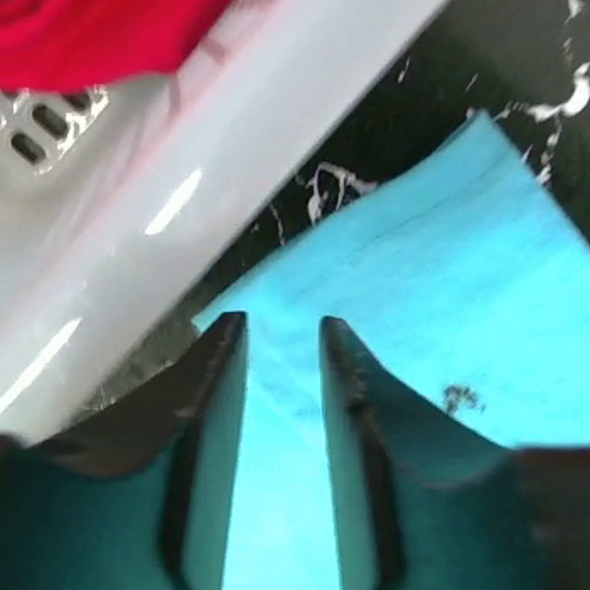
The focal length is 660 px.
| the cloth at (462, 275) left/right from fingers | right 50 mm |
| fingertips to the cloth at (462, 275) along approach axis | 31 mm |
